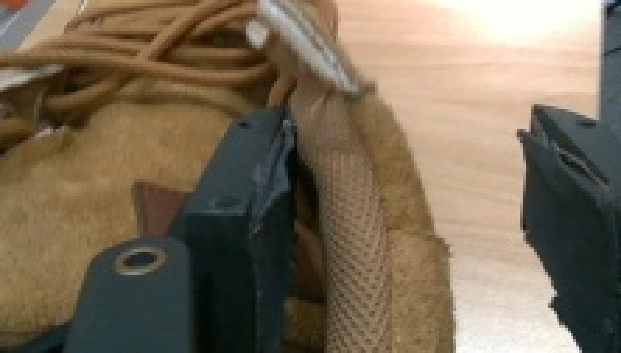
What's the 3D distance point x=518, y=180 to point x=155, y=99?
The distance from point x=518, y=180 to point x=155, y=99 is 14.9 cm.
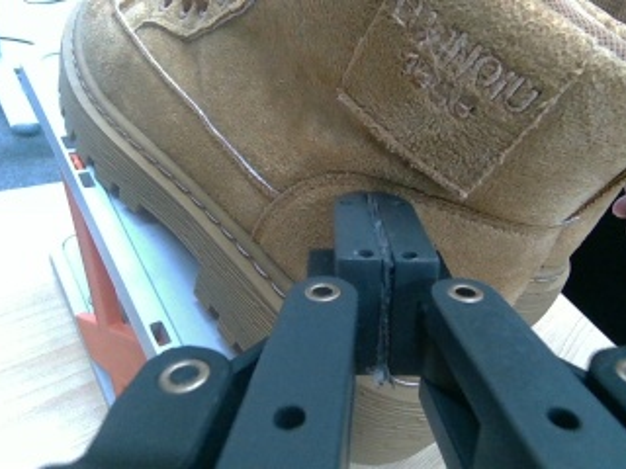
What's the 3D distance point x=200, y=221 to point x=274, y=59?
The distance from point x=200, y=221 to point x=274, y=59 is 6.1 cm.
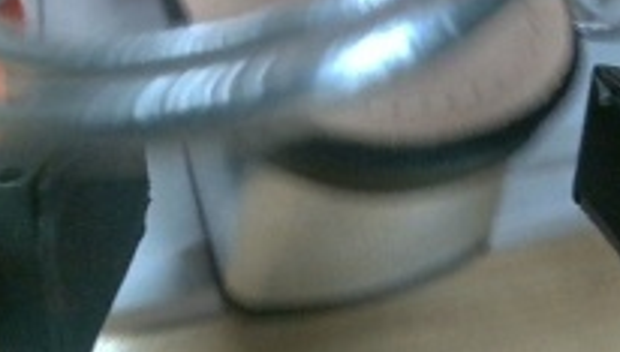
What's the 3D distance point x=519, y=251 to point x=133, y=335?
The distance from point x=519, y=251 to point x=133, y=335 is 7.7 cm.
